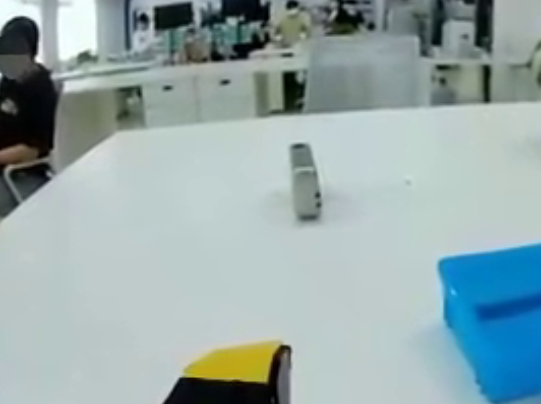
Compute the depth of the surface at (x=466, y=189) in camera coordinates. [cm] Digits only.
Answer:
56.7
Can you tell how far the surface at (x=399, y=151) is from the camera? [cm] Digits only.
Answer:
76.9
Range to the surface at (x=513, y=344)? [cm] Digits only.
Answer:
27.6
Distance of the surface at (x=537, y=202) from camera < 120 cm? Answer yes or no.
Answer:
Yes
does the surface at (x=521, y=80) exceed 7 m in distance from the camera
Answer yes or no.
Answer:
No
